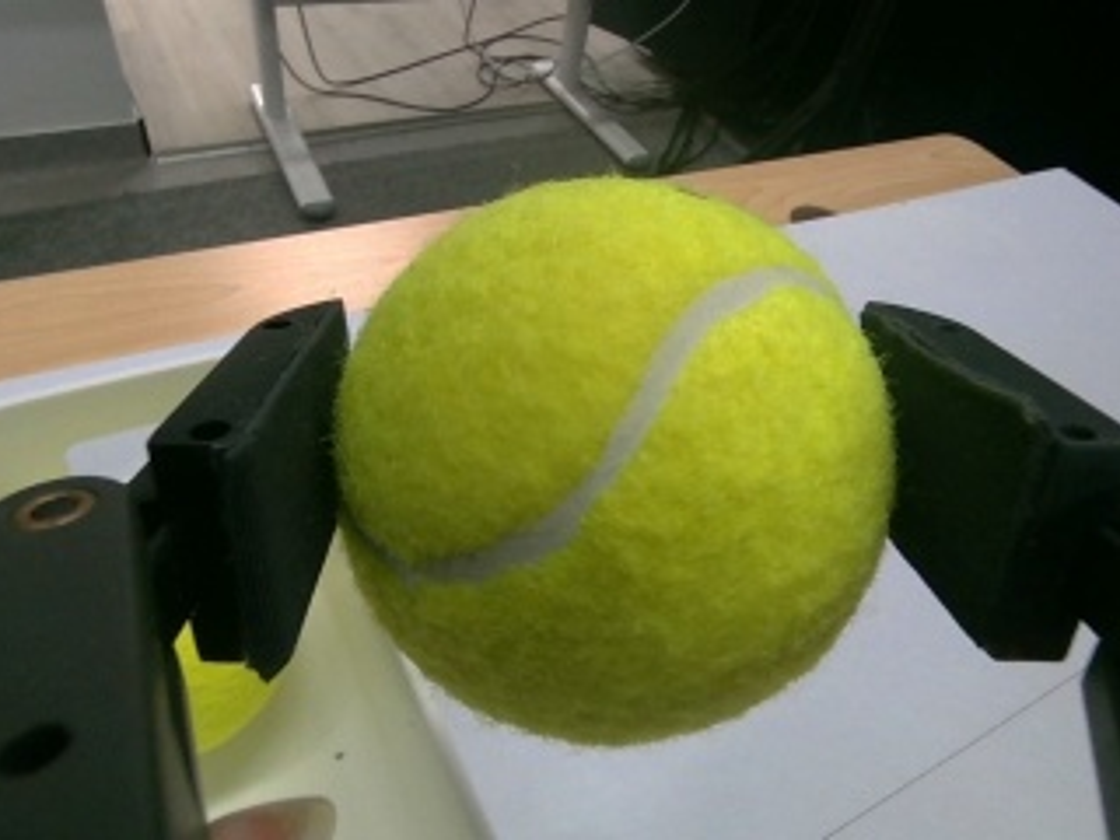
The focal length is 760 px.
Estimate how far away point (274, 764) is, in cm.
24.6
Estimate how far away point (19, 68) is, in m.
1.454
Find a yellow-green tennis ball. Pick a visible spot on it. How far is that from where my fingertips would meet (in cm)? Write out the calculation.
Where the fingertips would meet: pixel (586, 387), depth ~ 10.8 cm
Yellow-green tennis ball: pixel (617, 428), depth ~ 7.4 cm
Forward = object depth - fingertip depth = 7.4 - 10.8 = -3.4 cm
Right of the fingertips ~ 0.2 cm
Down from the fingertips ~ 0.5 cm
Total distance = sqrt(forward**2 + right**2 + down**2) = sqrt((-3.4)**2 + 0.2**2 + 0.5**2) = 3.4 cm
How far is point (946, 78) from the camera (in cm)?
143.0
